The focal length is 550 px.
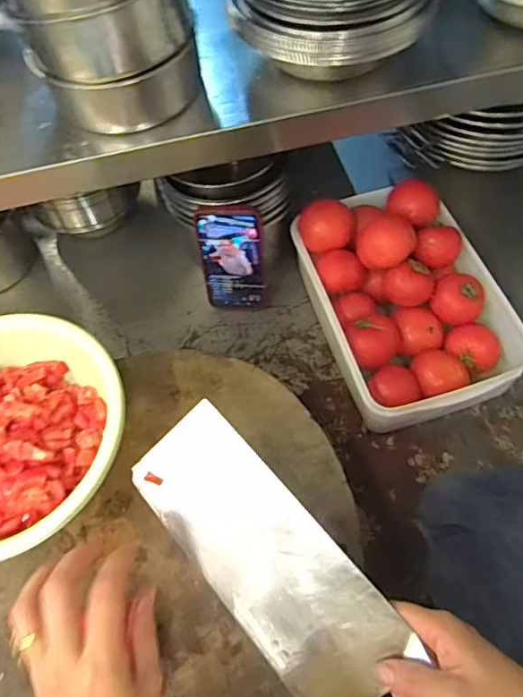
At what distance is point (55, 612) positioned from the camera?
337 mm

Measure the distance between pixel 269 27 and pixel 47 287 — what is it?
0.497 m

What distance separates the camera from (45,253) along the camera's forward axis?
802 millimetres

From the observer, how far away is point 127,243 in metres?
0.820

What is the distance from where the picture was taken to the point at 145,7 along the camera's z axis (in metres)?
0.429

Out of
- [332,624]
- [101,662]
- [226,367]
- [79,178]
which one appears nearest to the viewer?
[101,662]

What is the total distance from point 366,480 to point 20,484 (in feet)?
1.153

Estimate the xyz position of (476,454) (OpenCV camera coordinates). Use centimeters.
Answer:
(24.0, 11.7, 62.8)

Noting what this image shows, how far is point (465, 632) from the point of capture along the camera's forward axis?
15.20 inches

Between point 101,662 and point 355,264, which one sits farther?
point 355,264

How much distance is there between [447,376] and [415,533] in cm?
17.0

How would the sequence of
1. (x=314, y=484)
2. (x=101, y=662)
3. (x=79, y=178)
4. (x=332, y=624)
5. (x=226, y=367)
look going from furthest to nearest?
1. (x=79, y=178)
2. (x=226, y=367)
3. (x=314, y=484)
4. (x=332, y=624)
5. (x=101, y=662)

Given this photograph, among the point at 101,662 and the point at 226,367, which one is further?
the point at 226,367

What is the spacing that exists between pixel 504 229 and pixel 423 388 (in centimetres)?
31.1

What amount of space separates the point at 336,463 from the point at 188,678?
0.720 feet

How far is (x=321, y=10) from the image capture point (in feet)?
1.468

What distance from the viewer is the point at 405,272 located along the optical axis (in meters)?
0.630

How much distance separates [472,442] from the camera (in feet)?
2.083

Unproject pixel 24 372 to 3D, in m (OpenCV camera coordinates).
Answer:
(-0.248, 0.024, 0.587)

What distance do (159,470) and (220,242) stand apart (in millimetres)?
316

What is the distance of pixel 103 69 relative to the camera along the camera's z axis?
0.461 m

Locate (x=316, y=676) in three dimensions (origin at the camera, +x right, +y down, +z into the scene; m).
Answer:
(0.038, 0.226, 0.404)

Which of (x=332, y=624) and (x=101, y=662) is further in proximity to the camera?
(x=332, y=624)
